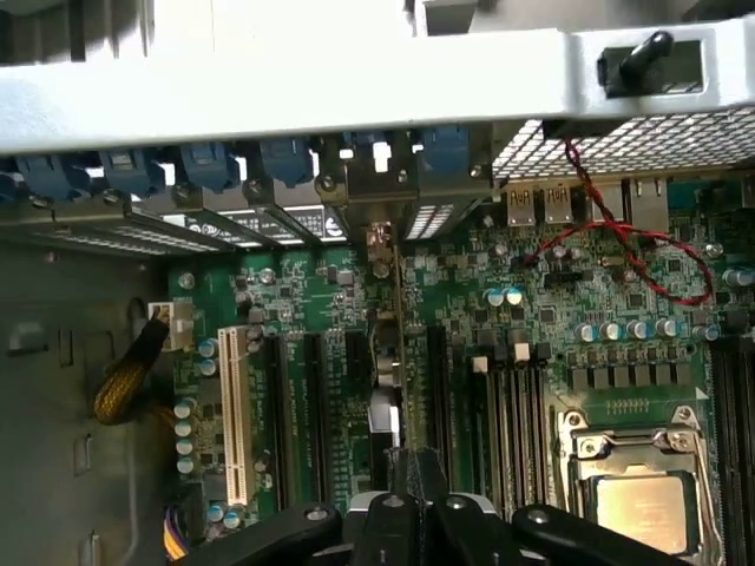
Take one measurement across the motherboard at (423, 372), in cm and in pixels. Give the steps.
True size ≈ 27.8 cm
Opposite edges: (174, 372), (717, 372)
Size in the image = 717 - 174 = 543 px
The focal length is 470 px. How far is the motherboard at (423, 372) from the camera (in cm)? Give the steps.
Distance from the camera = focal length × true size / size in the image = 470 × 27.8 / 543 = 24.1 cm
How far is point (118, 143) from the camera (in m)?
0.088
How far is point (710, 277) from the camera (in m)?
0.233
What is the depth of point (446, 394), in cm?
23.3
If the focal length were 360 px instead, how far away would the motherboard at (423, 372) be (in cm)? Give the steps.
Distance from the camera = focal length × true size / size in the image = 360 × 27.8 / 543 = 18.4 cm
